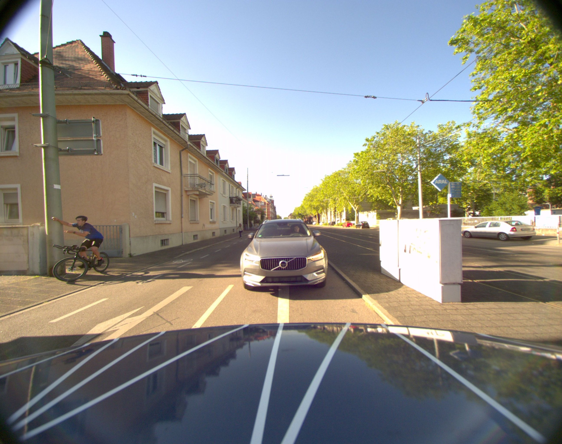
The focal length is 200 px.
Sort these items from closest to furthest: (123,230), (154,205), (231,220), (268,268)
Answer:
(268,268) → (123,230) → (154,205) → (231,220)

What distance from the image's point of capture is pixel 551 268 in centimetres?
573

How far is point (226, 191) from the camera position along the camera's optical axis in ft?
82.4

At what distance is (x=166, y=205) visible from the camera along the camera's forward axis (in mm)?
12493

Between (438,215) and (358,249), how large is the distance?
45.1m

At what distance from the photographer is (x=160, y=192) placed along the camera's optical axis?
11963 mm

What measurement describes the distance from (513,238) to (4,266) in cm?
2510

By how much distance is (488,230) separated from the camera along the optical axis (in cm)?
1474

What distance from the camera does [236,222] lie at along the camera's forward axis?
29.7 m

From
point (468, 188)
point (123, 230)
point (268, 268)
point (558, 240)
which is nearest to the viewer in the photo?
point (268, 268)

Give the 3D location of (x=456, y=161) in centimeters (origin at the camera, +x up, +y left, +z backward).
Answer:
(769, -2132, -2413)

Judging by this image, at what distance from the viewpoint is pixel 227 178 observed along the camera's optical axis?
24.9m

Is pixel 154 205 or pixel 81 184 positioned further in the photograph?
pixel 154 205

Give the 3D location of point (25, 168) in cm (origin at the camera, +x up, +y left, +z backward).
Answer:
(259, 1194, -918)

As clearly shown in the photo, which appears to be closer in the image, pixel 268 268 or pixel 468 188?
pixel 268 268

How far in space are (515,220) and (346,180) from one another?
30.6 m

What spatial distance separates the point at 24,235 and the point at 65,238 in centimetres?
123

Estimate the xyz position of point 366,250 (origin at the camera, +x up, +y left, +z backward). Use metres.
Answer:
(-1.35, -4.38, -10.27)

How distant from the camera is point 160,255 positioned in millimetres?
10414

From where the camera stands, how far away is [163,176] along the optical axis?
1191 centimetres

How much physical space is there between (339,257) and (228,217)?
64.3 feet

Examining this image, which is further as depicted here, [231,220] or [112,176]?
[231,220]

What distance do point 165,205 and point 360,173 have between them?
2389 centimetres
